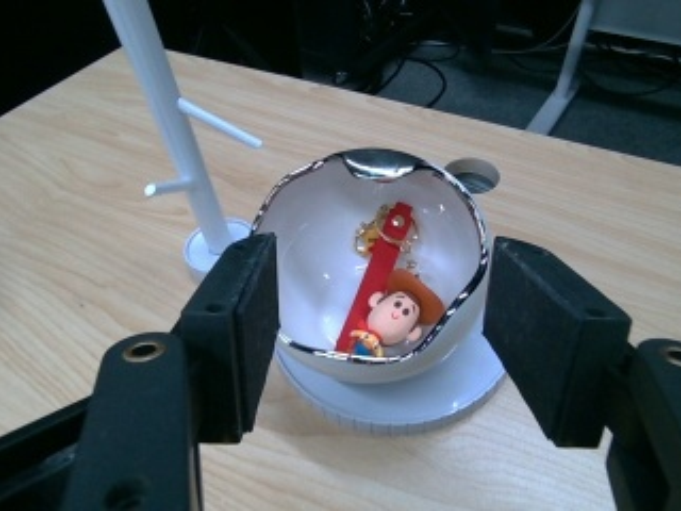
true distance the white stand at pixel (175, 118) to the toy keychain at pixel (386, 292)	0.165 m.
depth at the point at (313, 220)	0.308 m.
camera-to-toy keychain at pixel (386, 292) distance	0.289 m.
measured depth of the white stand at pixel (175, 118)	0.275 m.
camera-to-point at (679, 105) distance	1.515 m.
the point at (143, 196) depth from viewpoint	0.436 m.
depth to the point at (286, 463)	0.266 m.
